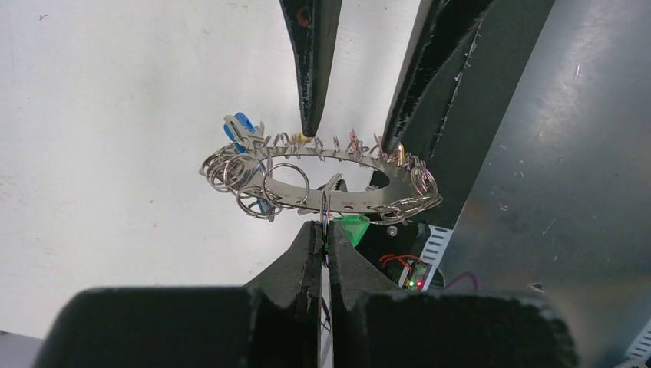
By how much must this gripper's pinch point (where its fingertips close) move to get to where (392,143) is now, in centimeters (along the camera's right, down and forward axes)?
(2.6, -3.5, -1.8)

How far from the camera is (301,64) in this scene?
11.3cm

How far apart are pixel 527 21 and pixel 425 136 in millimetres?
160

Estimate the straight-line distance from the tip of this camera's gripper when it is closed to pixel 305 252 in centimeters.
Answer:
4.8

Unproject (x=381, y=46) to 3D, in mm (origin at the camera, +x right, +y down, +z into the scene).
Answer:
(57, -156, 368)

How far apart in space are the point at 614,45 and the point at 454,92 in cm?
17.7

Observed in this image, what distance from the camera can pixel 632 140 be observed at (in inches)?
15.60

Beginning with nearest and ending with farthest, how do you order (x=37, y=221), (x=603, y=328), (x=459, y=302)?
(x=459, y=302) → (x=37, y=221) → (x=603, y=328)

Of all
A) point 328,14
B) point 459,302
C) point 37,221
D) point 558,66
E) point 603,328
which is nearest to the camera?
point 459,302

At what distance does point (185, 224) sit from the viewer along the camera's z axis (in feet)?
1.48

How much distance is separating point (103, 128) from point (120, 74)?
0.238 feet

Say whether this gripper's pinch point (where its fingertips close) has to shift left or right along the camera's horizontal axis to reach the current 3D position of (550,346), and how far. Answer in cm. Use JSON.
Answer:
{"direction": "right", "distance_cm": 2.2}

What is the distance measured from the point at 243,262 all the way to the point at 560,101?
450mm

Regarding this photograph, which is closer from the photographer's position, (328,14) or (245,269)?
(328,14)

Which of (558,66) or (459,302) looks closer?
(459,302)

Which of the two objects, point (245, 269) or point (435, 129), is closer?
point (435, 129)

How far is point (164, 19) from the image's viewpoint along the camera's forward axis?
14.41 inches

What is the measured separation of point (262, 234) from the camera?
0.45 meters

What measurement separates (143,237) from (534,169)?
52.4cm

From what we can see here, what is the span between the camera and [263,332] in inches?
1.53

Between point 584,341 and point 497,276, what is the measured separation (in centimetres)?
19.2

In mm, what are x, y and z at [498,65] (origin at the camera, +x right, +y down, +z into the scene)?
(189, -136, 372)

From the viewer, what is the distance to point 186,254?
0.47 m

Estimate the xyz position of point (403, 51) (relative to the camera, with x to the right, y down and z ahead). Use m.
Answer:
(0.081, -0.150, 0.369)

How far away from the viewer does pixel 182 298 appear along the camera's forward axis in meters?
0.03

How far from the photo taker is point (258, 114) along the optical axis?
0.40 m

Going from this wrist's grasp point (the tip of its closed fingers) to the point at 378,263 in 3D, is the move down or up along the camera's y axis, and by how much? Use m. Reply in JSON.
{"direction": "down", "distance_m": 0.087}
